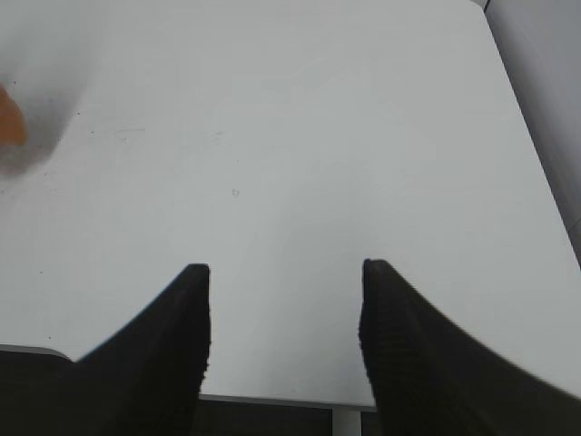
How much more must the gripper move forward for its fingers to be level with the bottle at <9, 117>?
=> Approx. 30.2 cm
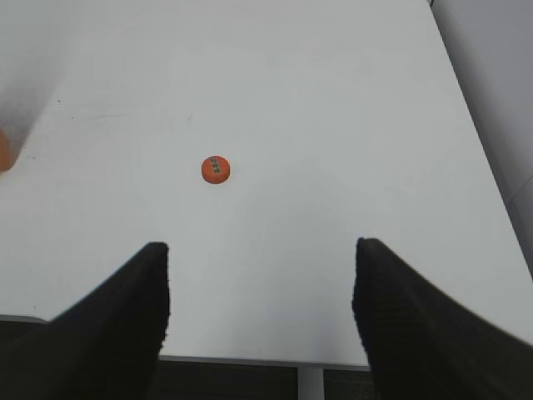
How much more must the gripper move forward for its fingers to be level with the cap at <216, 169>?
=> Approx. 28.9 cm
